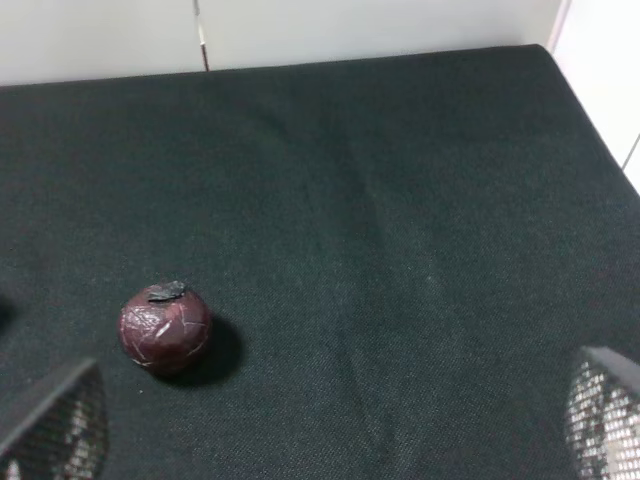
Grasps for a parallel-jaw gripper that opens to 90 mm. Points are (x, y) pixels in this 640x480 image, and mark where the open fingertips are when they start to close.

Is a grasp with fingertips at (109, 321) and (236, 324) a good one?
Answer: Yes

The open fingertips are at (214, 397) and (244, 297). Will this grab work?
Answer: No

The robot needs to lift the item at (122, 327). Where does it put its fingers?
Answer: [[108, 359], [227, 315]]

